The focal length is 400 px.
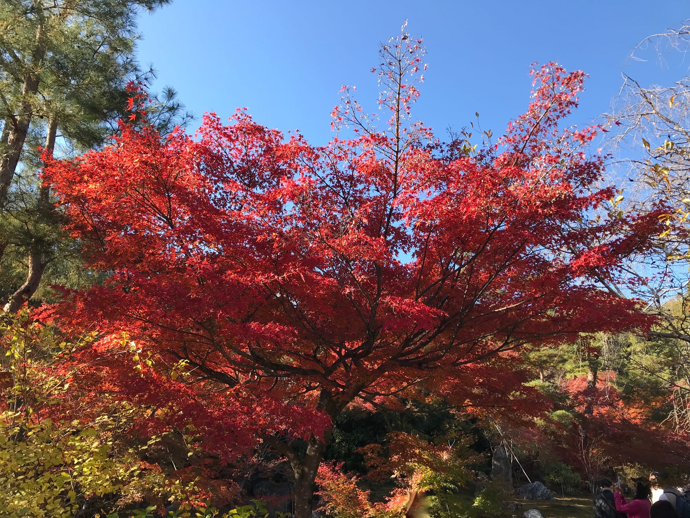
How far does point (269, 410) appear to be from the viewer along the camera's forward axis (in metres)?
5.02

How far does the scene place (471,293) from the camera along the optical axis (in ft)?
20.2

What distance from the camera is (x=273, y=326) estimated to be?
4.64m

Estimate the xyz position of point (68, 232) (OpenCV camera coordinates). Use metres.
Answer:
(-5.57, -0.54, 8.10)

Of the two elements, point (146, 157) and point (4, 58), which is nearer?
point (146, 157)

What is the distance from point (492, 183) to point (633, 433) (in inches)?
504

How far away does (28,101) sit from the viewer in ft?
26.4

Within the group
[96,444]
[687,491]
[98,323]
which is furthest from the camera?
[687,491]

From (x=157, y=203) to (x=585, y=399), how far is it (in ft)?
58.8

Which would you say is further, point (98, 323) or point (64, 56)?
point (64, 56)

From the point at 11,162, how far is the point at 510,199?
31.8 ft

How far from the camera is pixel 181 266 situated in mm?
5582

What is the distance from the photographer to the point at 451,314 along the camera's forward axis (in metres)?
6.08

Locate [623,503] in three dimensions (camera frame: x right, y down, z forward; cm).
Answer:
(402, 353, 582)

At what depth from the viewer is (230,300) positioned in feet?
15.6

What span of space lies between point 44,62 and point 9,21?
0.80 m

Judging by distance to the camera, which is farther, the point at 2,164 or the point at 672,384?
the point at 2,164

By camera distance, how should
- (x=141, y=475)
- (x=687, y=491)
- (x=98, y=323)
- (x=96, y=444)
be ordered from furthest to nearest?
(x=141, y=475), (x=687, y=491), (x=98, y=323), (x=96, y=444)

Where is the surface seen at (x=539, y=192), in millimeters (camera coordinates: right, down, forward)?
(2241, -760, 4633)

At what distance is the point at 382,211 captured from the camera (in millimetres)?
5957

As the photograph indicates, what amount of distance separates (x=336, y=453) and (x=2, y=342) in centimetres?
1345

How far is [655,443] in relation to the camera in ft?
40.9

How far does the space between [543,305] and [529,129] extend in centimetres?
239
